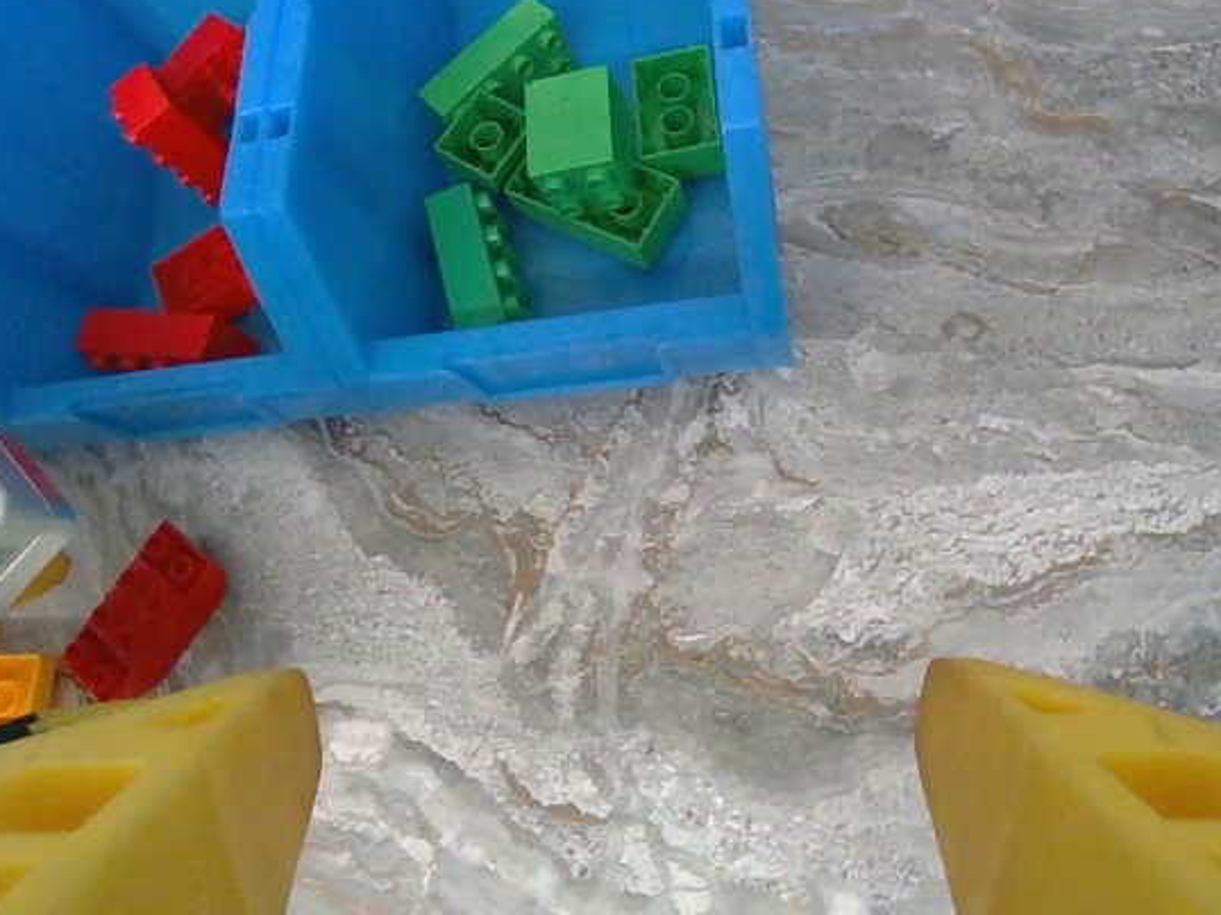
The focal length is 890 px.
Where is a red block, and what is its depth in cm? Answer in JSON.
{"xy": [144, 625], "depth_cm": 33.0}
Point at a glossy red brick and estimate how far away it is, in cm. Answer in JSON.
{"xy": [200, 280], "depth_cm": 37.4}
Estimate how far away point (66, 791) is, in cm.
7.2
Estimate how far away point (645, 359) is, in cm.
29.4
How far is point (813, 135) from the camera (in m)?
0.35
